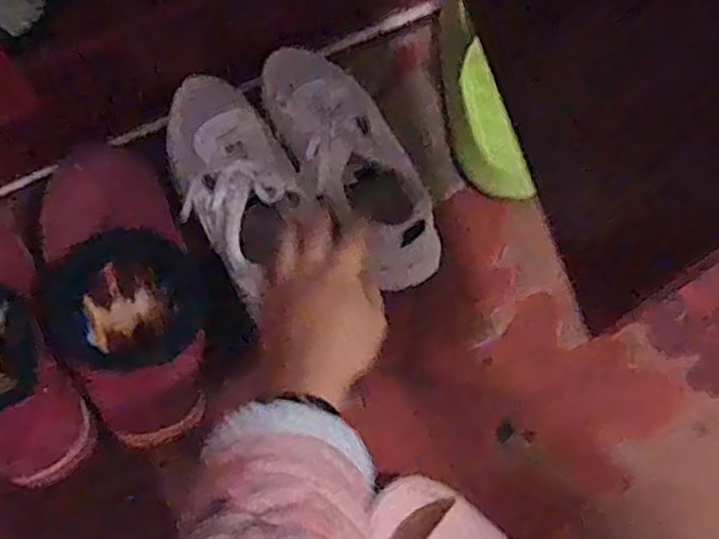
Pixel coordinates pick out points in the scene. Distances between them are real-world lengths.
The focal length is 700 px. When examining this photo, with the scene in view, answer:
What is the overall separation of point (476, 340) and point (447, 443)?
0.091 metres

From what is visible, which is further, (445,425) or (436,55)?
(436,55)

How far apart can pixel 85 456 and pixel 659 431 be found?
457mm

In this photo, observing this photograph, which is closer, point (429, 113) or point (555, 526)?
point (555, 526)

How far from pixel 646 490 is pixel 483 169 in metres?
0.301

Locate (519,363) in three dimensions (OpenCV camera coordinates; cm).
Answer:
(13.5, 7.9, 59.2)

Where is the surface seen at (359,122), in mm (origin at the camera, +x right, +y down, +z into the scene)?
(0, -126, 598)

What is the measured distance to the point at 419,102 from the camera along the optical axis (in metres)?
0.680

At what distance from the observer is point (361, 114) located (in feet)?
1.982

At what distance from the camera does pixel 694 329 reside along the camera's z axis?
1.946 feet

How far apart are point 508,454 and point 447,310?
12.7 cm

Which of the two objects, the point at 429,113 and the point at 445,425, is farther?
the point at 429,113

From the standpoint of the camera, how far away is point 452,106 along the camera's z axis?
66.2cm

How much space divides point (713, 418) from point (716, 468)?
40 millimetres

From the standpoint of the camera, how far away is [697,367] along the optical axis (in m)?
0.589

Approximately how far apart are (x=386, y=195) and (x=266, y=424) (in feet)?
0.904

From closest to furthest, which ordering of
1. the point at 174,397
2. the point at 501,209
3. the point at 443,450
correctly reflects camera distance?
1. the point at 174,397
2. the point at 443,450
3. the point at 501,209

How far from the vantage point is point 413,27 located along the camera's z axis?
2.328 feet

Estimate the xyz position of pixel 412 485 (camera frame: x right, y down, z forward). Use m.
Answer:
(0.039, 0.159, 0.518)

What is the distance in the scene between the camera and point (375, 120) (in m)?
0.614

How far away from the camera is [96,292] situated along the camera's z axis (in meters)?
0.548

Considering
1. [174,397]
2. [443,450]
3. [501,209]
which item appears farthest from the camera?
[501,209]

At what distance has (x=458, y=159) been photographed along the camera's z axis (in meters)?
0.650
